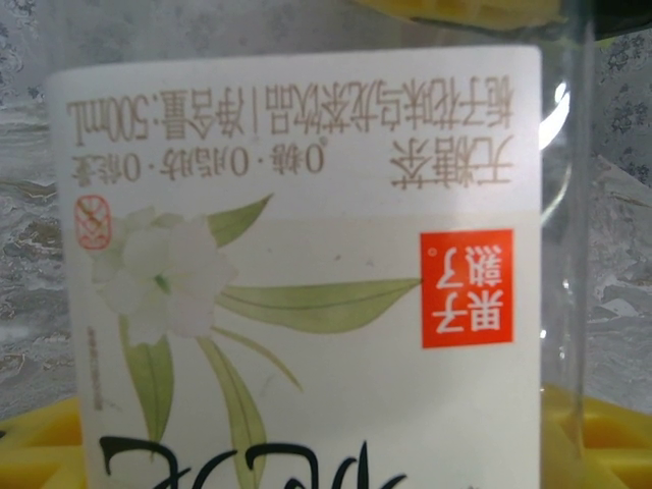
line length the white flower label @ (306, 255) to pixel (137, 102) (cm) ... 2.8
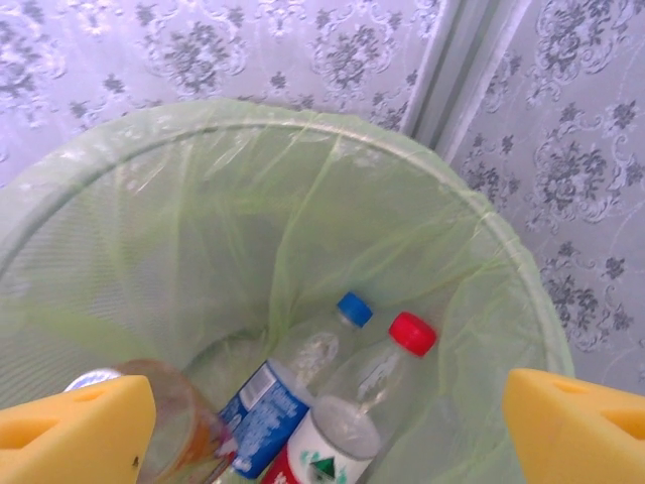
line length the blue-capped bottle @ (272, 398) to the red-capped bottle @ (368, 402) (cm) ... 8.1
